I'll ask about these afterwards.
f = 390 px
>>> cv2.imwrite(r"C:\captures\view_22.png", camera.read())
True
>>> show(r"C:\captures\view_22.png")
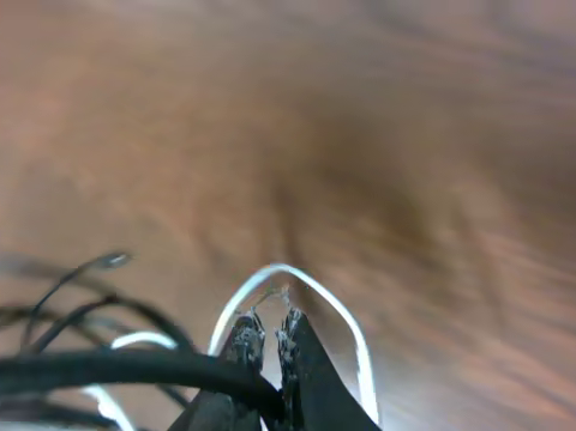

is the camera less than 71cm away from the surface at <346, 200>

Yep.

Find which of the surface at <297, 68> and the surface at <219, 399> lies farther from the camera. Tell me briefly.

The surface at <297, 68>, I'd say.

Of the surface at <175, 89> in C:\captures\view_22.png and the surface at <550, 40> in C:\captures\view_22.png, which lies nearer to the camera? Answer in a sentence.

That would be the surface at <550, 40> in C:\captures\view_22.png.

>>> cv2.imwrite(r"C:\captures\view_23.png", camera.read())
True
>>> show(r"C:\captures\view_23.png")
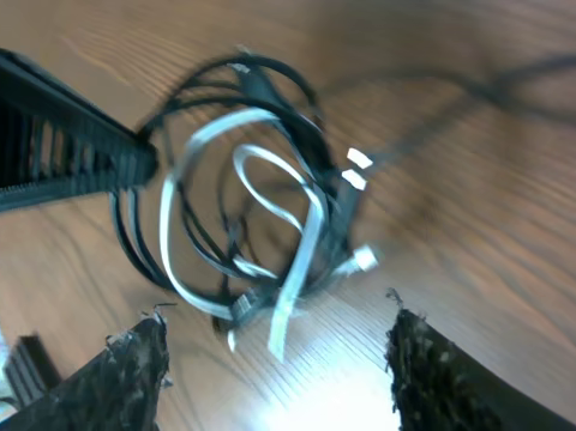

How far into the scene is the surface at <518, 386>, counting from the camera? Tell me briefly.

Somewhere near 26.3cm.

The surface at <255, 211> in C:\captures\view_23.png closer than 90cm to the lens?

Yep.

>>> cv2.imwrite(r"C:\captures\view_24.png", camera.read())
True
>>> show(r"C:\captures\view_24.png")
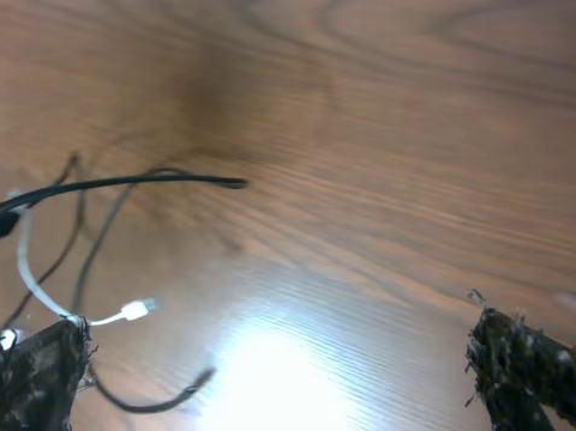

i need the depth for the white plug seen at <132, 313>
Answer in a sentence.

The camera is 43.6cm from the white plug seen at <132, 313>.

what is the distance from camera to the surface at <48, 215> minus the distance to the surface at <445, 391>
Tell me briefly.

Looks like 14.1cm.

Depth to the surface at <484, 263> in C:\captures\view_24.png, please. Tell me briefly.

33.2cm, roughly.

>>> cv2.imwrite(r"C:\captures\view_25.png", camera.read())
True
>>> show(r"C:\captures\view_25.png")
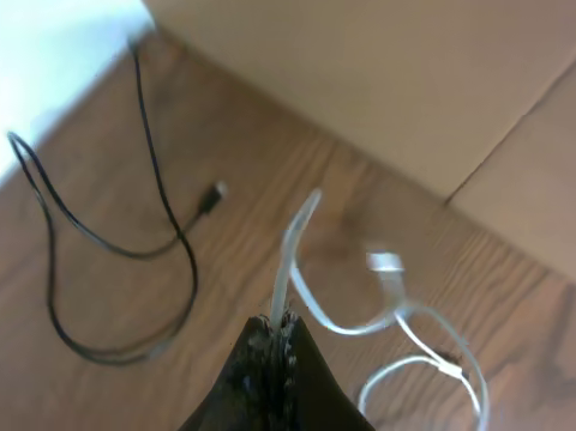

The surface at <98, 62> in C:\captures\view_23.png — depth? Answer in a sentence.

That's 59.6cm.

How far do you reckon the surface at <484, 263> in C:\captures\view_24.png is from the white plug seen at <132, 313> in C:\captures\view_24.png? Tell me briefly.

~36.4cm

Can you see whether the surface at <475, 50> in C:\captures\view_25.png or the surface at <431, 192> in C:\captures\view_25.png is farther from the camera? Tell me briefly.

Looks like the surface at <431, 192> in C:\captures\view_25.png.

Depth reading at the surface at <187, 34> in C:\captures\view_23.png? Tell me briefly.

Roughly 50.0cm from the viewpoint.

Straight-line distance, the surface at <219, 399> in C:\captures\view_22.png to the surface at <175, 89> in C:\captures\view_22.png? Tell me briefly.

Approximately 37.3cm.

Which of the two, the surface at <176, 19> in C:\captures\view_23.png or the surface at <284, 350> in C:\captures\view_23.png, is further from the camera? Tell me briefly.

the surface at <176, 19> in C:\captures\view_23.png

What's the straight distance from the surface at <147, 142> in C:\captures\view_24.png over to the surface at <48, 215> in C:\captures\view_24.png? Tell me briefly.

~17.3cm

